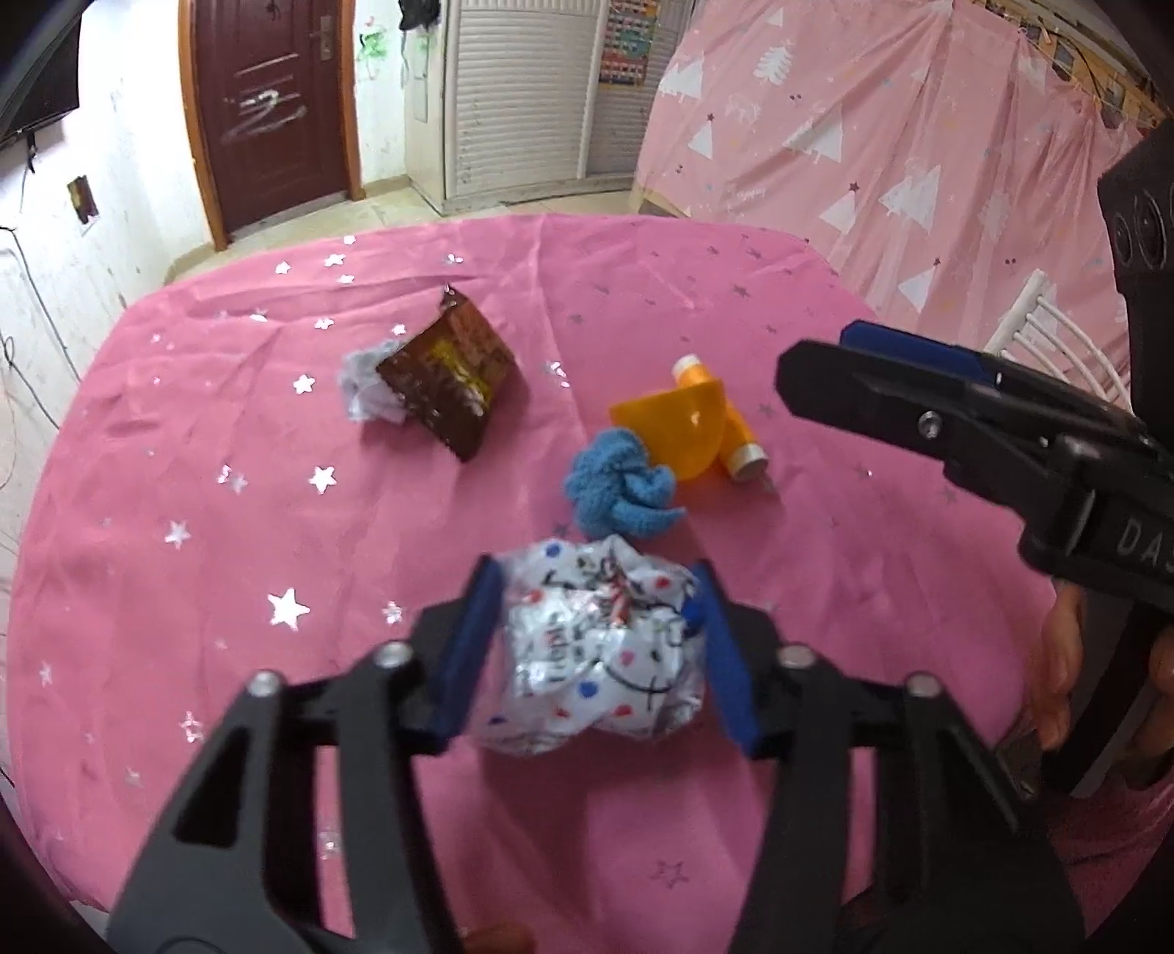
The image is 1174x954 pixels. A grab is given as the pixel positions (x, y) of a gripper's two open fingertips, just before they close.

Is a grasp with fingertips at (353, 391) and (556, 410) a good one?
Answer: No

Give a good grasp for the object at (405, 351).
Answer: [[398, 458], [526, 344]]

